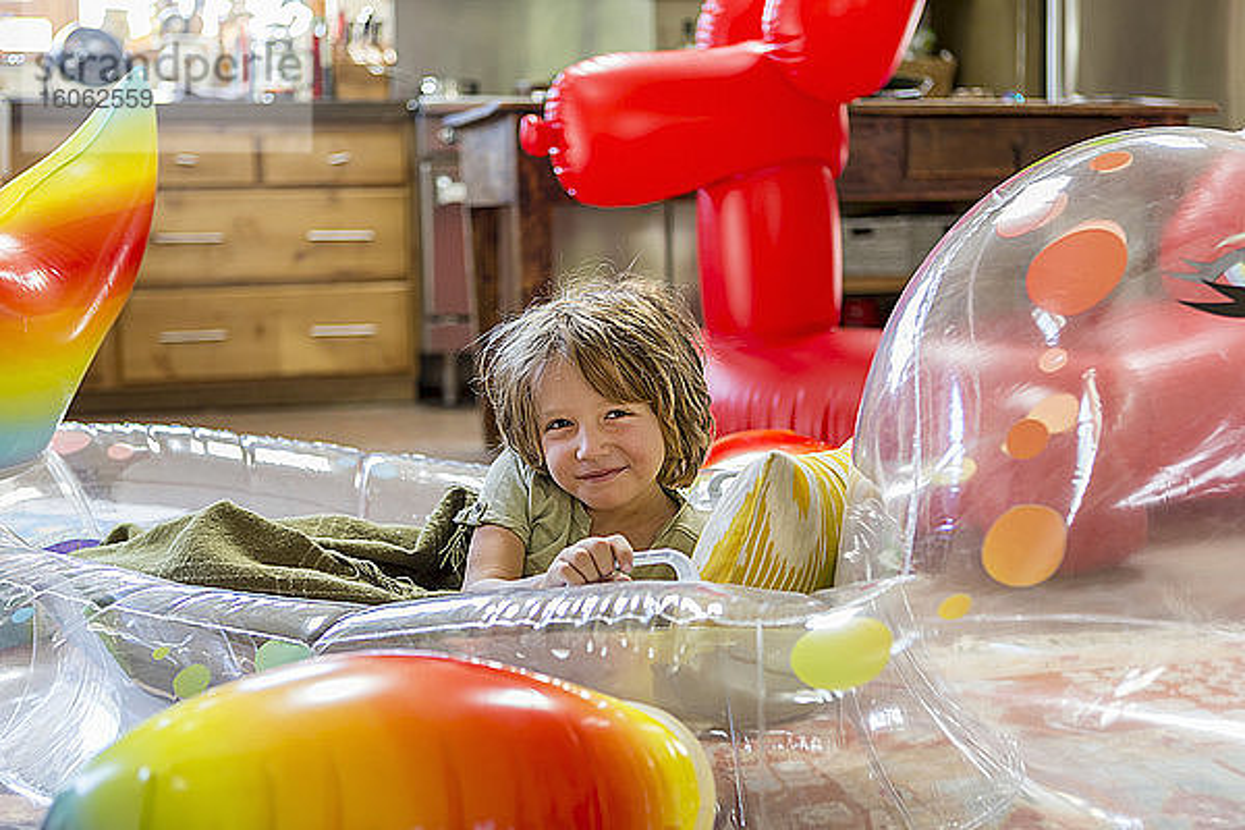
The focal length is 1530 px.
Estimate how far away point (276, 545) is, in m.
1.27
